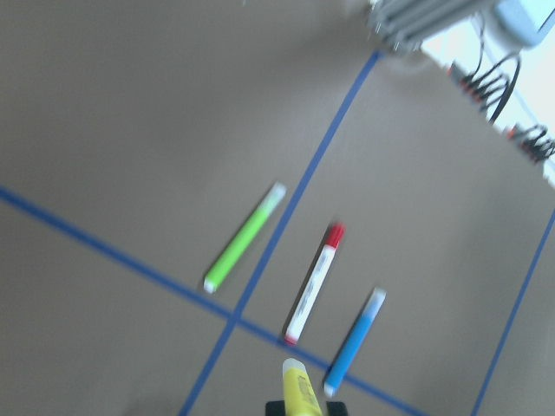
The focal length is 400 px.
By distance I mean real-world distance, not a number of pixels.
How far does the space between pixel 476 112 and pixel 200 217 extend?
0.479 m

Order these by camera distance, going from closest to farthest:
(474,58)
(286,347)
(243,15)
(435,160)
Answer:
1. (286,347)
2. (243,15)
3. (435,160)
4. (474,58)

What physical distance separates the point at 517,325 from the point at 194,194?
51.4cm

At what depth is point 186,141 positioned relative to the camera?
0.451 m

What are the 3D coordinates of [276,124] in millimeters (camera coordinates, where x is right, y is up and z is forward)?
(-2, 106, 499)

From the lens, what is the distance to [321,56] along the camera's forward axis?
544 mm

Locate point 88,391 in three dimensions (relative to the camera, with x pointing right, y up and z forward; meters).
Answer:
(-0.175, -0.168, 0.372)

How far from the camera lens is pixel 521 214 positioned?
648 millimetres

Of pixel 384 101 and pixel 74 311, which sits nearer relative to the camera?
pixel 74 311

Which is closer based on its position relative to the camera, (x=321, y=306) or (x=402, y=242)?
(x=321, y=306)

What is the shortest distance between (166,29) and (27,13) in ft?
0.459

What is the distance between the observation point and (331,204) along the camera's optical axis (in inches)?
20.10

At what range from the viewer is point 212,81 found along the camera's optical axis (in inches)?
18.72

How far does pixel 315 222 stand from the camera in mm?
498

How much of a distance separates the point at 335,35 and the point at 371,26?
2.59 inches

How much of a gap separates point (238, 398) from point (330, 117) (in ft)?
1.169

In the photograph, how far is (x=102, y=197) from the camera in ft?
1.335

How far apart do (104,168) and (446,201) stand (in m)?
0.458

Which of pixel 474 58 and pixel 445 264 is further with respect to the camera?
pixel 474 58

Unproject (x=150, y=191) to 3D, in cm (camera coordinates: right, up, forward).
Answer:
(-13.4, 2.0, 42.7)

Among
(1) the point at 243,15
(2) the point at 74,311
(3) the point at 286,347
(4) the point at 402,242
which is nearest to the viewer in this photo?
(2) the point at 74,311

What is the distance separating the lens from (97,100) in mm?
421

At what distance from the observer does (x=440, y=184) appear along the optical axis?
587 millimetres
